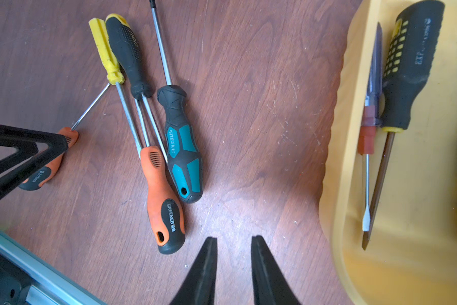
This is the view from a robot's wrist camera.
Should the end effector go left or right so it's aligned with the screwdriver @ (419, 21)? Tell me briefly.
For the screwdriver @ (419, 21), it's right.

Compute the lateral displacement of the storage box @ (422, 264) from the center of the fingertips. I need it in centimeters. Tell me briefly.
Best guess: 15.8 cm to the right.

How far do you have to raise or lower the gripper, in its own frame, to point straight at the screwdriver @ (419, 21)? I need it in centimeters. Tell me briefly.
You'd move 11.1 cm up.

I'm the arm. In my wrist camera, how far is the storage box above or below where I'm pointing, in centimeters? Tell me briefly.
5.8 cm down in the tool frame.

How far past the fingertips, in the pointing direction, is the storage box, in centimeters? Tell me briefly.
Still 2.8 cm.

